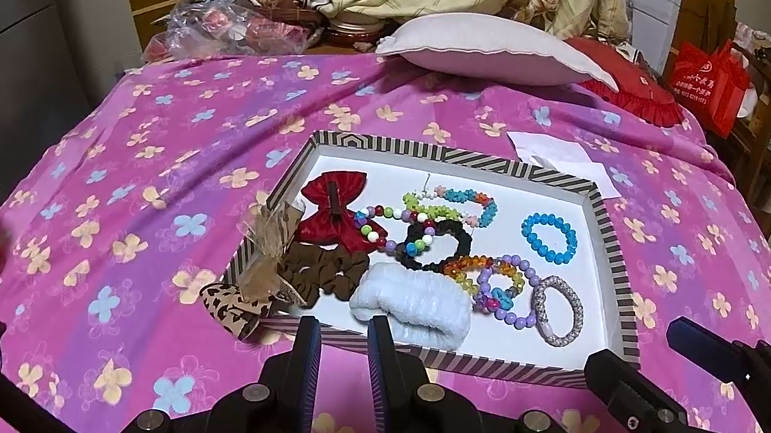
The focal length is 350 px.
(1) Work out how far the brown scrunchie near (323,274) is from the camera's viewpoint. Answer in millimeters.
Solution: Approximately 269 millimeters.
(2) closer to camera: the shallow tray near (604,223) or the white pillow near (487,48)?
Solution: The shallow tray is nearer.
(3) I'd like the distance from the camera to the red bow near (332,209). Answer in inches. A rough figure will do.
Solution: 12 inches or so.
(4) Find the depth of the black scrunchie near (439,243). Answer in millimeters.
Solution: 309 millimeters from the camera.
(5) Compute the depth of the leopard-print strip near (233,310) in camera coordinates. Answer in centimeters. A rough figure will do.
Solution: Looks like 22 centimeters.
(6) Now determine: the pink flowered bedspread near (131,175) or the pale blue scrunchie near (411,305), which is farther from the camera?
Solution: The pink flowered bedspread, by depth.
